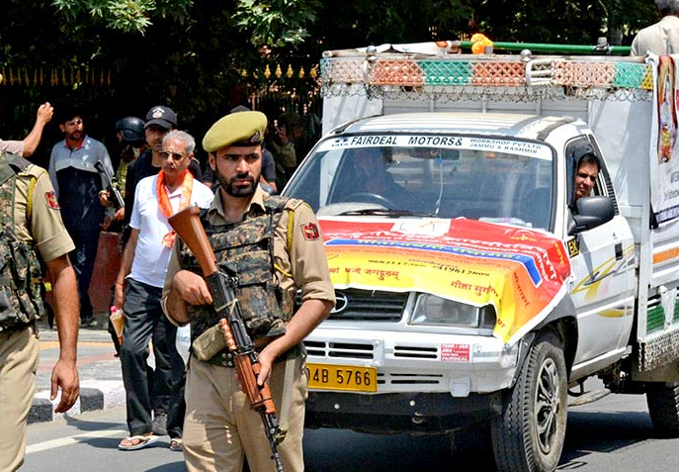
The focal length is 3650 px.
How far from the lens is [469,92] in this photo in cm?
2311

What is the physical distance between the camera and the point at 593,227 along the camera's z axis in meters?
19.9

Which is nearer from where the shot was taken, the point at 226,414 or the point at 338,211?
the point at 226,414

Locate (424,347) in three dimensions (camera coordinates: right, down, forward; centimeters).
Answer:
(42, 55, 1788)

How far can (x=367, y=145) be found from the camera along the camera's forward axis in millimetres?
20964

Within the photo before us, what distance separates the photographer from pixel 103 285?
35.0m

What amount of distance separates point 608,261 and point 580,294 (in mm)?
1022

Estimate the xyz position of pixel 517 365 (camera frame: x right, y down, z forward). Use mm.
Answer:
(895, 651, 18368)

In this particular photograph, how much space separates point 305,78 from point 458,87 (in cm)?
1520

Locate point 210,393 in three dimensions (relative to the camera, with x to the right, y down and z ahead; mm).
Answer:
(-431, 524, 12177)

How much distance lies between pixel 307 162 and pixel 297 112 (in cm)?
1727

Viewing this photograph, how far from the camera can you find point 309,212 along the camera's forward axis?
1248cm

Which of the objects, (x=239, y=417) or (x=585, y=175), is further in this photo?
(x=585, y=175)

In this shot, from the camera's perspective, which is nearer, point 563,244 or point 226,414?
point 226,414

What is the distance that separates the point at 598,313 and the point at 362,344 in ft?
9.43

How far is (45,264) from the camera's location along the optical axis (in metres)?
12.6

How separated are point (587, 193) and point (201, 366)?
8873 millimetres

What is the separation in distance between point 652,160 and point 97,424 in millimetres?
4569

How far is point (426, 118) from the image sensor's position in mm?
21444

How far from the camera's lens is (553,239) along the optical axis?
64.4 ft

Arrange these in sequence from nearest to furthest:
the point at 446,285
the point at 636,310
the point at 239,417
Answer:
the point at 239,417 → the point at 446,285 → the point at 636,310

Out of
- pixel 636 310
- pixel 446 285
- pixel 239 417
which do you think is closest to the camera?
pixel 239 417

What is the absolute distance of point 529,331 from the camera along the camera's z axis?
60.7 ft
